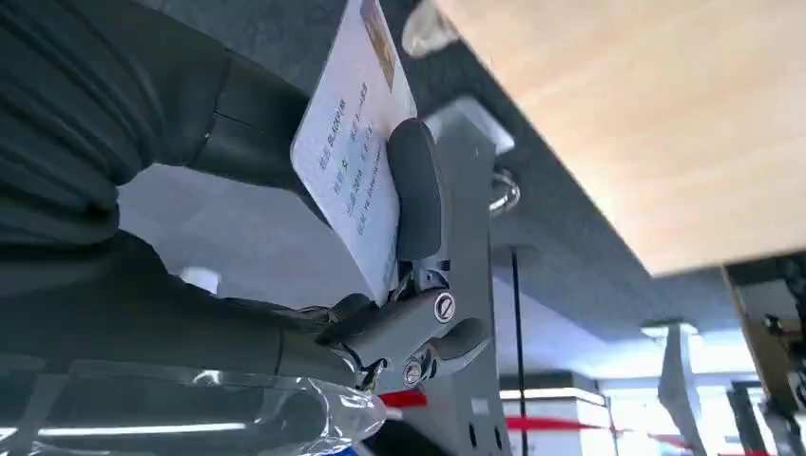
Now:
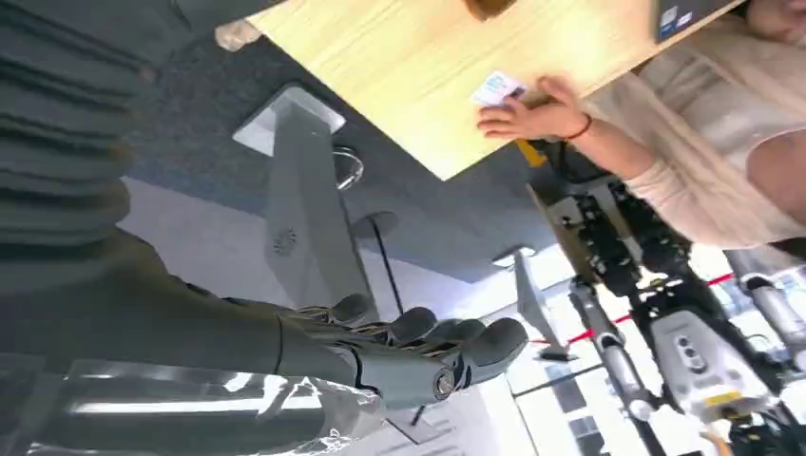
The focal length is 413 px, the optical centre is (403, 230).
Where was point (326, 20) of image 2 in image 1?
[565, 63]
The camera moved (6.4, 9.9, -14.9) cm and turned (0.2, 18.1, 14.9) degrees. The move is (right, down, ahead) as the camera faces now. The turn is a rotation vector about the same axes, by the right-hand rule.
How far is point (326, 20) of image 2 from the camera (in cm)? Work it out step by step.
Match in image 1: (565, 63)
Lens distortion: small
Without the rotation = (565, 63) rotated by (-0.2, -18.1, -14.9) degrees = (384, 56)
Shift in x = 384 - 326 = 58 px
Pixels from centre = 384 - 403 = -19 px
Depth = (focal length * move right - pixels from centre * move ahead) / shift = (413 * 6.4 - (-19) * (-14.9)) / 58 = (2643.2 - 283.1) / 58 = 2360.1 / 58 = 40.7 cm
